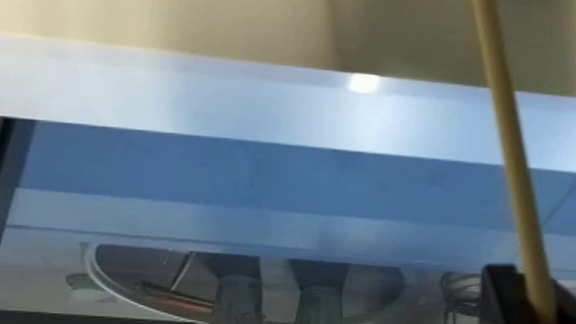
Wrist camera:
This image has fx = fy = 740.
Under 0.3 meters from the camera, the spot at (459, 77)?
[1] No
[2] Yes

1

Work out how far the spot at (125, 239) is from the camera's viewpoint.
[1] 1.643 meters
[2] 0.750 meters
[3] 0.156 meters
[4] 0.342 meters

2

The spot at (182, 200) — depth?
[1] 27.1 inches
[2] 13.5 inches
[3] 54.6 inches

1

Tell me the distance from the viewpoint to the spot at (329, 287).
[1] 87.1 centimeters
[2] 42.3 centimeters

1

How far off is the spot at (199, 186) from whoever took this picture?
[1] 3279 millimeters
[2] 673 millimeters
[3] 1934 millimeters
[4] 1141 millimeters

2

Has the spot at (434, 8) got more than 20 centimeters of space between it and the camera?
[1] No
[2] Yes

2

